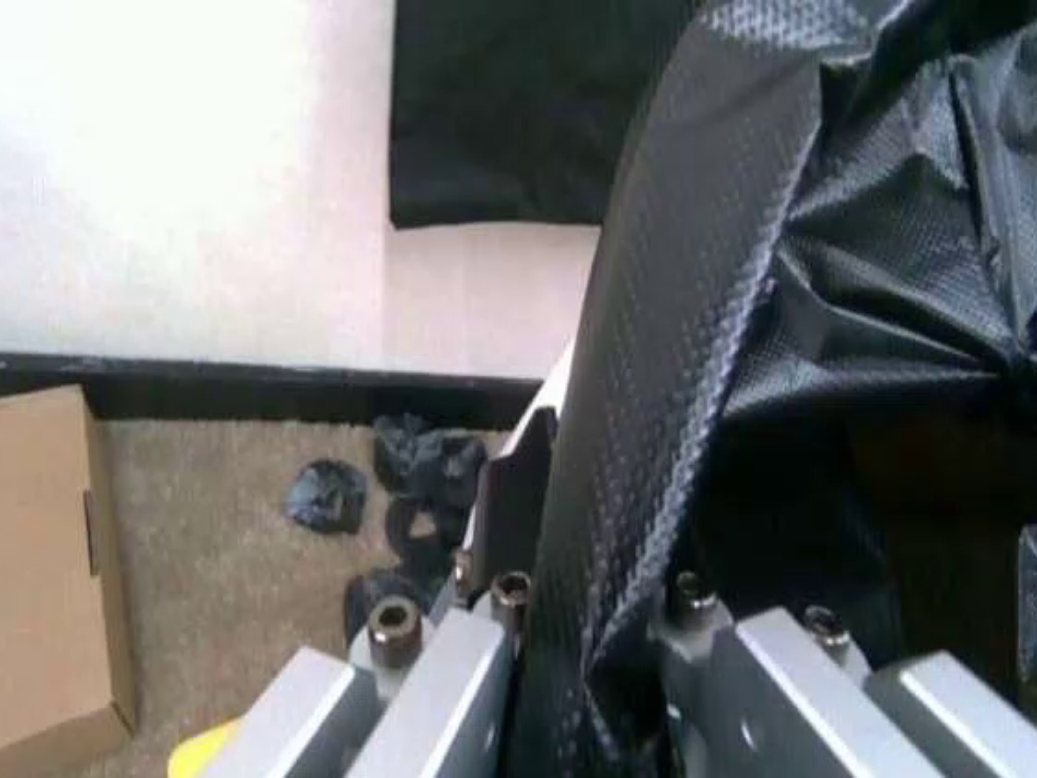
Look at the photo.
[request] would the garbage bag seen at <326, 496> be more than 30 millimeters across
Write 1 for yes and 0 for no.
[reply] 1
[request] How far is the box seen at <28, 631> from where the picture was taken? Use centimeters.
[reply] 34.5 centimeters, roughly.
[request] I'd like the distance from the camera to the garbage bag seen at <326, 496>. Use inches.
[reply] About 19.7 inches from the camera.
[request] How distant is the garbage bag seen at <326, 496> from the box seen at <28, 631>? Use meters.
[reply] About 0.208 meters.
